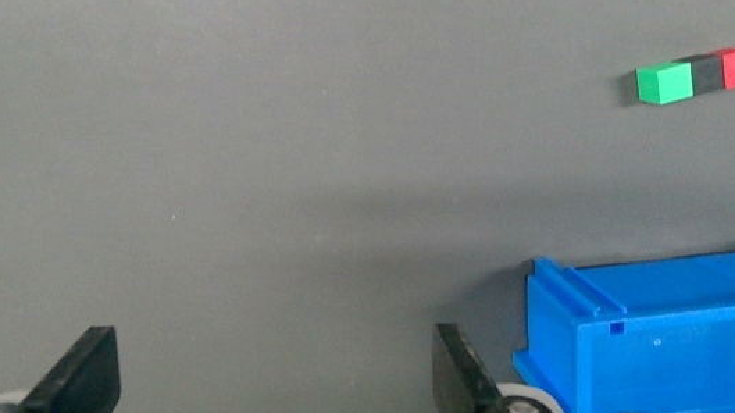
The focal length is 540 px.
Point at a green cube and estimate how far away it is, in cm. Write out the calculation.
Position in the image: (663, 82)
Edge pixels: (662, 62), (667, 101)
Size in the image = √((667 - 662)² + (101 - 62)²) = 39 px
Physical size ≈ 4.0 cm
Depth = focal length × physical size / size in the image = 540 × 4.0 / 39 = 55.4 cm
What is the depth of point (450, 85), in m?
0.569
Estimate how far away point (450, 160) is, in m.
0.585
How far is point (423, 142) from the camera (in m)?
0.580
